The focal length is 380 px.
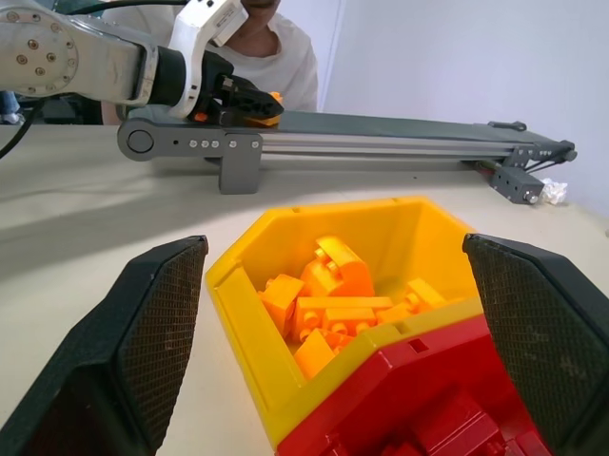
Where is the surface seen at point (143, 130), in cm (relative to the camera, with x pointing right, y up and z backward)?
(-14.6, 9.0, -34.2)

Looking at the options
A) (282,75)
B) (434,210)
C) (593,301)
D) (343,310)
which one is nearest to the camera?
(593,301)

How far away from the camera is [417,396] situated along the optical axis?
166 mm

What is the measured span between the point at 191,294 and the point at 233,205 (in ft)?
1.046

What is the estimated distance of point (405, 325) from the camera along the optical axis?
0.549 ft

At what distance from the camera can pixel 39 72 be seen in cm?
25.0

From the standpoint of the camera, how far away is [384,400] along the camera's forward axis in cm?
15.2

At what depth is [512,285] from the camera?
79mm

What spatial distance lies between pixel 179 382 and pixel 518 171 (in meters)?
0.638

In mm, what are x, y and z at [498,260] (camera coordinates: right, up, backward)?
(44, -7, -85)

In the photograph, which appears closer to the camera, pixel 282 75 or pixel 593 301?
pixel 593 301

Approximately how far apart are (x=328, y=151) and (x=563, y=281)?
401mm

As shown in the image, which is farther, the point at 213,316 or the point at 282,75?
the point at 282,75

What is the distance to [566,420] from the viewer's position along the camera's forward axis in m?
0.064

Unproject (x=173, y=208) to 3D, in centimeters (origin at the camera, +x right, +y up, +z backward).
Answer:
(-12.8, 2.0, -37.4)

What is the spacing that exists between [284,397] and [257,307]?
56mm

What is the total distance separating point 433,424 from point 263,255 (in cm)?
13.3

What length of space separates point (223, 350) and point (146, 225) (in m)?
0.166

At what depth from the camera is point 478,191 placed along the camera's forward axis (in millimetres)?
581

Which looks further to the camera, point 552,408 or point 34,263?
point 34,263

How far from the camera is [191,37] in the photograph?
12.75 inches

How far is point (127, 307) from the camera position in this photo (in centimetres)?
6.3

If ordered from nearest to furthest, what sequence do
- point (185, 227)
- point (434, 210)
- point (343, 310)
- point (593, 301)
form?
point (593, 301)
point (343, 310)
point (434, 210)
point (185, 227)
